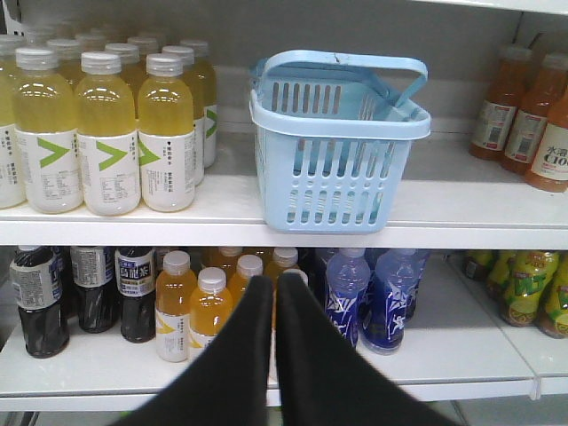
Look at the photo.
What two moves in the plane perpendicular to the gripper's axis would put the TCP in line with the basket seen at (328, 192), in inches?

3 inches to the right and 4 inches down

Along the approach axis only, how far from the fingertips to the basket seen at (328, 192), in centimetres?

approximately 36 centimetres

